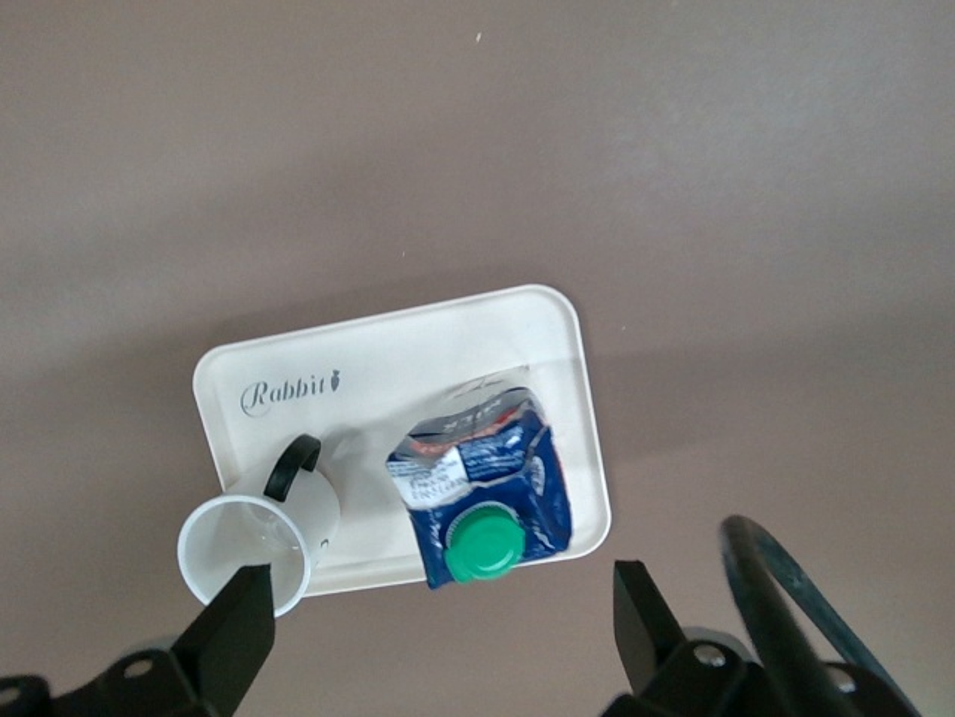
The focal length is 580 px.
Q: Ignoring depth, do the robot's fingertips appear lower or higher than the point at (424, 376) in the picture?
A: lower
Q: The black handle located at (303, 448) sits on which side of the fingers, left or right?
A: left
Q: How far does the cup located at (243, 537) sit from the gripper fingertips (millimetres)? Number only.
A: 355
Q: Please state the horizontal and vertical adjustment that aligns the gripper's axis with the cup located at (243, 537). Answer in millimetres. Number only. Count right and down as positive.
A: -176, 115
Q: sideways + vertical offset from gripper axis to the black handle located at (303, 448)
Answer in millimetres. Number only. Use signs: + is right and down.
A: -114, 32
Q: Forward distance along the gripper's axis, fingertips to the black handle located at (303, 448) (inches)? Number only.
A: 9.8
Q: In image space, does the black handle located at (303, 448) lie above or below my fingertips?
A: above
